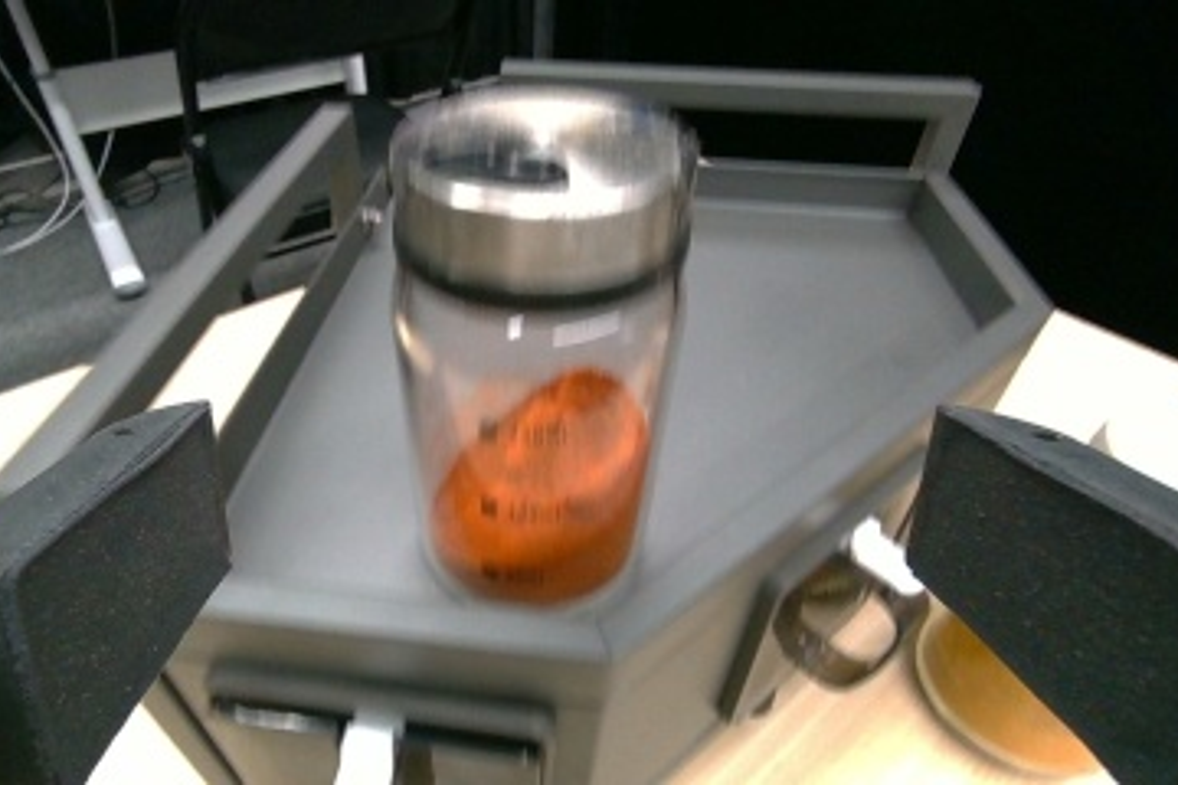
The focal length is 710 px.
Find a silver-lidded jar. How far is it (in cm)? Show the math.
Location: (561, 397)
Opposite edges: (400, 348), (672, 348)
Size in the image = 672 − 400 = 272 px
Real size ≈ 5.6 cm
Distance = focal length × real size ÷ size in the image = 710 × 5.6 ÷ 272 = 14.6 cm
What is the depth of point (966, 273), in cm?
27.9
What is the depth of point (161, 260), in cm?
217.7
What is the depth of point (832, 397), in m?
0.248
